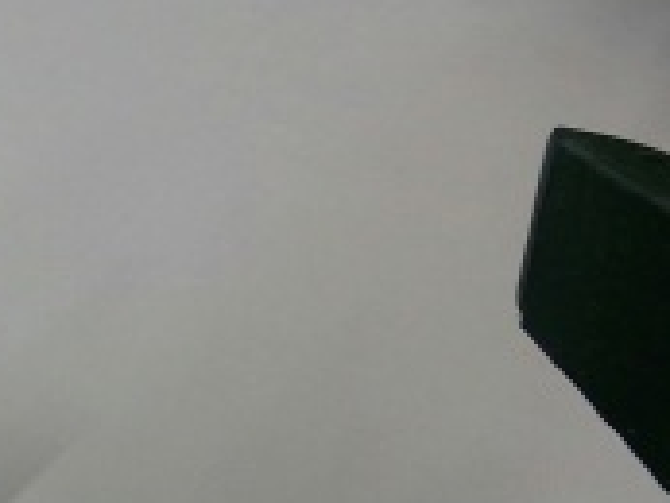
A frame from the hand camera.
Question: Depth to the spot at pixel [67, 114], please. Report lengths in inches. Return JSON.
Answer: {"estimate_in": 11.6}

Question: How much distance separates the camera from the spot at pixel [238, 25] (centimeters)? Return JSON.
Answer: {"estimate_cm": 34.4}

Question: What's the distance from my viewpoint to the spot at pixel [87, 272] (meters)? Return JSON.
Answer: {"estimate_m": 0.246}

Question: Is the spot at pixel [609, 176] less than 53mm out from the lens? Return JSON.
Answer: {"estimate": false}

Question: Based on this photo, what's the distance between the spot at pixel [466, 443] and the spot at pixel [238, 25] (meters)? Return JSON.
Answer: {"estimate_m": 0.197}

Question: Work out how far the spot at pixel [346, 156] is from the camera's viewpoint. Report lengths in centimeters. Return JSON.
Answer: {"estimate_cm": 29.7}

